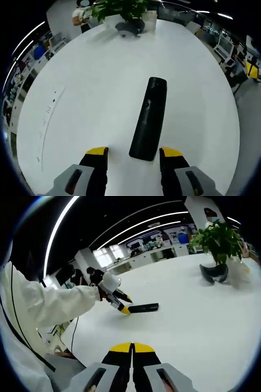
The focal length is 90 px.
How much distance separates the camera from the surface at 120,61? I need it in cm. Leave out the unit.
22.5

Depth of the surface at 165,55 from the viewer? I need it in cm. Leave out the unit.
23.7

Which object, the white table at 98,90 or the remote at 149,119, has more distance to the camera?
white table

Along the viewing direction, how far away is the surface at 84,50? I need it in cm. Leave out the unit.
29.7

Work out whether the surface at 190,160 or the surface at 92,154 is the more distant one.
surface at 190,160

